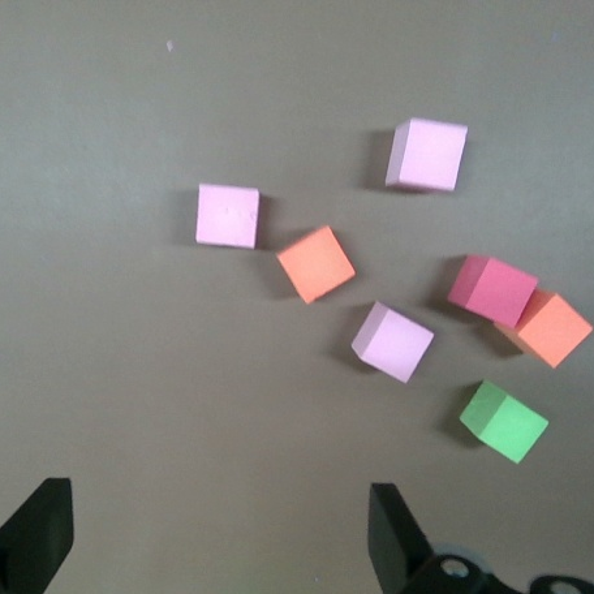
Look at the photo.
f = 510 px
(1) For a two-finger grasp, how wide is the lilac block at 227,209?
[1] 1.3 centimeters
[2] 6.1 centimeters
[3] 2.8 centimeters
Solution: [2]
(2) Teleop here, how wide is the pink block at 426,150 so I can set the jaws?
[1] 3.5 centimeters
[2] 6.9 centimeters
Solution: [2]
(3) So how far away from us is the green block at 496,417 in this picture?
[1] 56.8 centimeters
[2] 112.1 centimeters
[3] 221.4 centimeters
Solution: [1]
